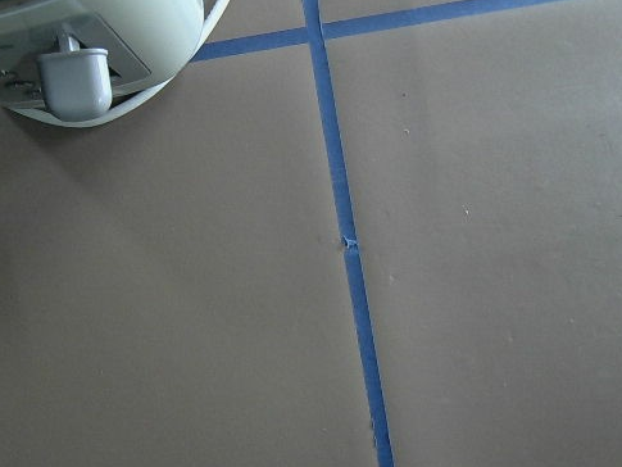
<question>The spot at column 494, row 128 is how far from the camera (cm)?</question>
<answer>38.5 centimetres</answer>
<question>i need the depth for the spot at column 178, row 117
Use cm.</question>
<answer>37.3 centimetres</answer>
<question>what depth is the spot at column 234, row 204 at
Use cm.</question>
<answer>37.7 centimetres</answer>
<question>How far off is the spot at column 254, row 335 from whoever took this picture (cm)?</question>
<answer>38.1 centimetres</answer>
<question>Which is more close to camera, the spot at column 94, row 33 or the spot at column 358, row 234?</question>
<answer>The spot at column 94, row 33</answer>
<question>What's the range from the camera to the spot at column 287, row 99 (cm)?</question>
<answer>37.7 centimetres</answer>
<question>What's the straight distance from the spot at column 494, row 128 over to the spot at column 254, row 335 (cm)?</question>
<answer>20.2 centimetres</answer>
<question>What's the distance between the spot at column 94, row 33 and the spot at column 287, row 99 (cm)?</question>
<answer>15.5 centimetres</answer>
